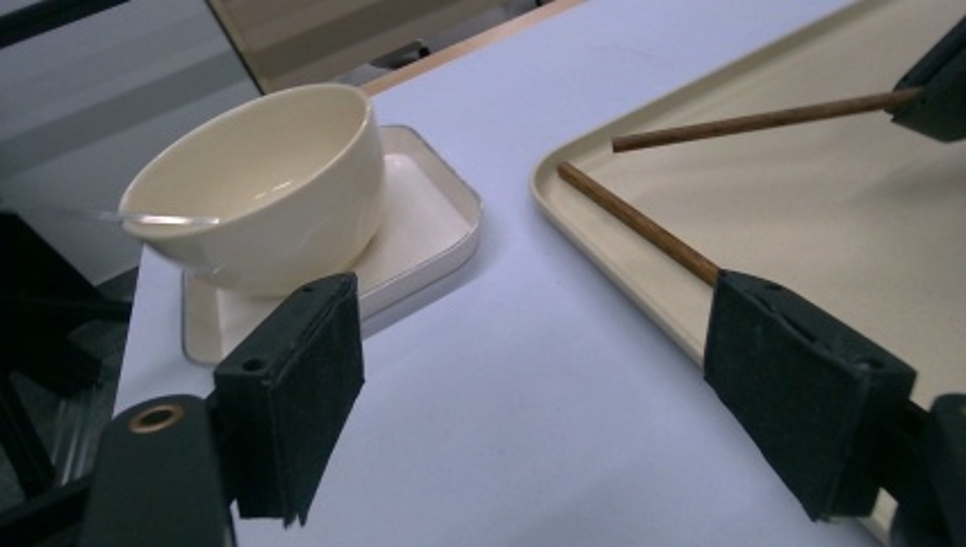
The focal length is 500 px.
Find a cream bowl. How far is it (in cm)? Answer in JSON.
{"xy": [276, 169], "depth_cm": 27.6}
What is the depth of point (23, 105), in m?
1.08
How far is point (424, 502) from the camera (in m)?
0.16
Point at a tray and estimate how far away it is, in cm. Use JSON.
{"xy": [427, 235], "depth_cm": 25.4}
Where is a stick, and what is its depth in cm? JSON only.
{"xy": [882, 101], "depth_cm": 17.9}
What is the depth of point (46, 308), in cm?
109.1
